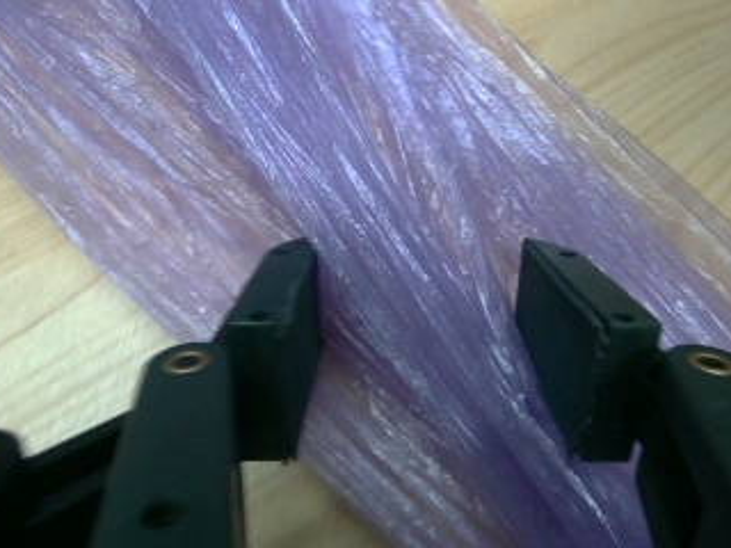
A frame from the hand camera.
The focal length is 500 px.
How far apart are the purple plastic bag at x=400, y=172 and the surface at x=617, y=42 in real space, point to point? Reply in plain English.

Straight-line distance, the purple plastic bag at x=400, y=172 to the surface at x=617, y=42: 0.097 metres.

what is distance of the surface at x=567, y=261 to the camera
Reply in plain English.

The distance between the lens and the surface at x=567, y=261 is 0.090 metres.

Say which is more distant from the camera: the surface at x=592, y=494 or the purple plastic bag at x=400, y=172. Reply in plain English.

Between the surface at x=592, y=494 and the purple plastic bag at x=400, y=172, the more distant from the lens is the purple plastic bag at x=400, y=172.

So how far away from us is the surface at x=624, y=434 in this picture? Reply in plain English.

Measured from the camera, the surface at x=624, y=434 is 0.076 metres away.

